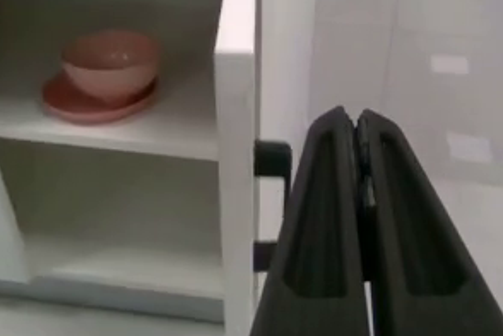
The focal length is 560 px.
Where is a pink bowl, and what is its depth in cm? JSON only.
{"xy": [100, 57], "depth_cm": 83.6}
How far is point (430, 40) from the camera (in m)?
1.21
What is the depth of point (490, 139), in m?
1.34
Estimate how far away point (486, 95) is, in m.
1.28
